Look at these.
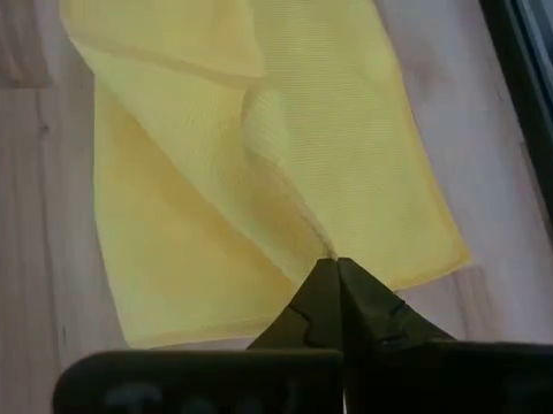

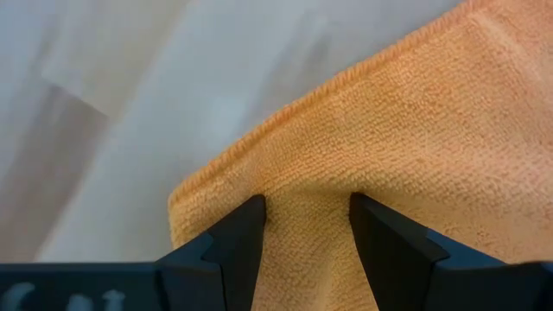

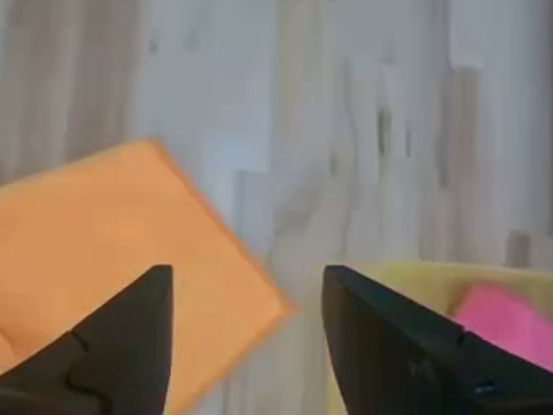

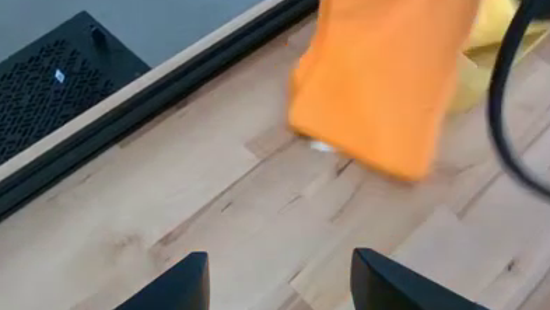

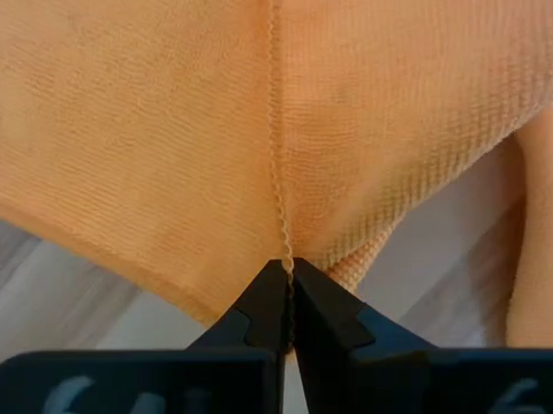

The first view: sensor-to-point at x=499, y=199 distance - 26.1 centimetres.
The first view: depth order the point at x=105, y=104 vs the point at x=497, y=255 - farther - The point at x=497, y=255.
